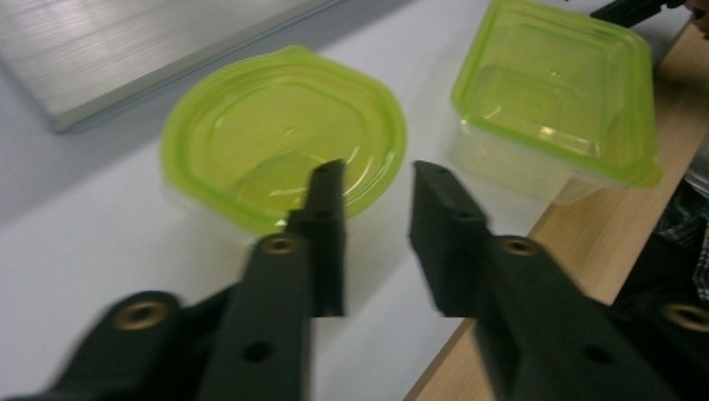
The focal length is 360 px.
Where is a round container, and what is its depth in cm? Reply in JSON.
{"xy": [285, 137], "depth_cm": 19.1}
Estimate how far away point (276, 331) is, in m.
0.056
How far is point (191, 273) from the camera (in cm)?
18.5
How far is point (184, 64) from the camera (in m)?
0.255
